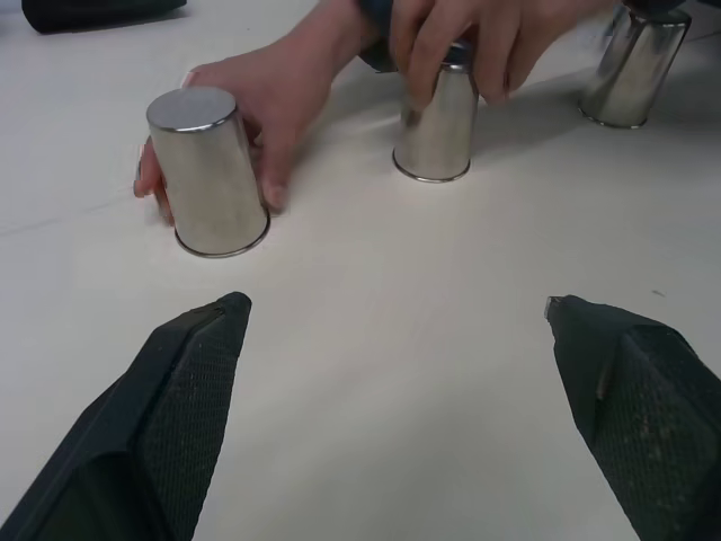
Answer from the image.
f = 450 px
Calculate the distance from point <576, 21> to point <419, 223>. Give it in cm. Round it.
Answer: Around 14cm.
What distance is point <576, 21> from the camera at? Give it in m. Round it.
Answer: It's about 0.25m away.
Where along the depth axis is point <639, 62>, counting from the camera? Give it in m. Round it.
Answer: Its depth is about 0.34m.
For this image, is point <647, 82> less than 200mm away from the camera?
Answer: no
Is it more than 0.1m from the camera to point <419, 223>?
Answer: yes
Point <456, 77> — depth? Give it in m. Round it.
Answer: The depth is 0.26m.
